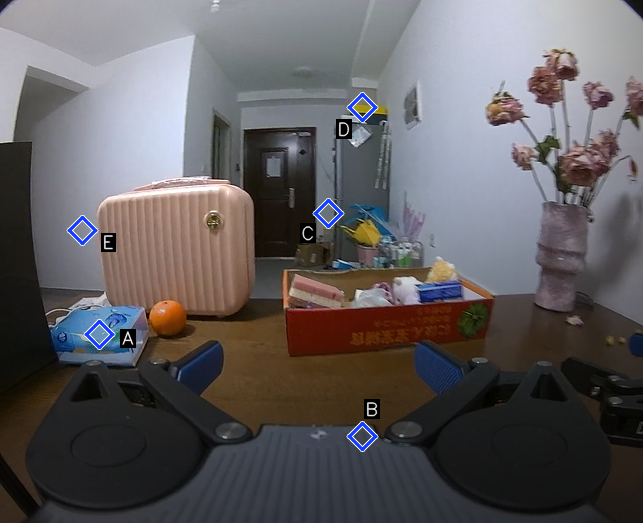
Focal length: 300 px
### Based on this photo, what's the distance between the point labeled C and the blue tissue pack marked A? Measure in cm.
460.0 cm

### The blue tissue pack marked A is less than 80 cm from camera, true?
yes

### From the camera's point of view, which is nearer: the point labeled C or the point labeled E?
The point labeled E is the nearer one.

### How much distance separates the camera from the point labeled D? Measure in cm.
It's 293.6 cm away.

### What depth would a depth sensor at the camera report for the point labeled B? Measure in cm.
Looks like 5.7 cm.

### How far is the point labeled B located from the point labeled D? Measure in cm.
342.7 cm or so.

